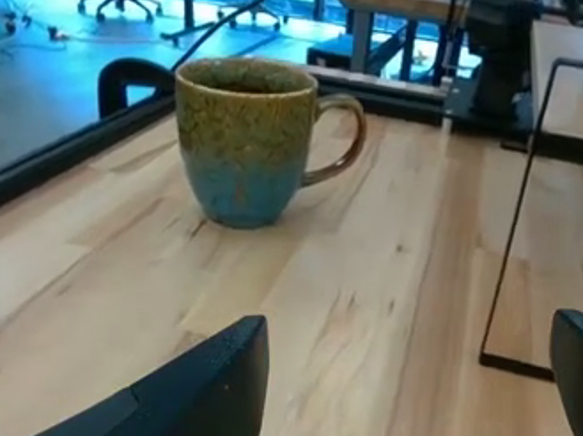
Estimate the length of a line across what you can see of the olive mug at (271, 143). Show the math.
Actual size ≈ 13.2 cm
Endpoints: (271, 61), (271, 224)
Apparent size = 224 - 61 = 163 px
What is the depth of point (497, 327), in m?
0.39
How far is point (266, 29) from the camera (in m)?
4.41
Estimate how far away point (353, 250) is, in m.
0.45
